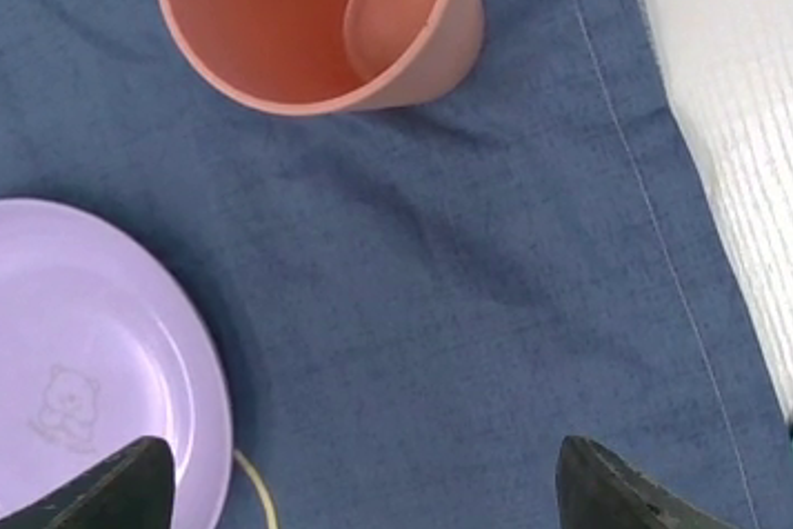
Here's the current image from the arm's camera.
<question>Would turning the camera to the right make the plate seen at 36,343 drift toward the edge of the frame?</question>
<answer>yes</answer>
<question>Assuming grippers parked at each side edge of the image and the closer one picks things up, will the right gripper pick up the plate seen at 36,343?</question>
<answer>no</answer>
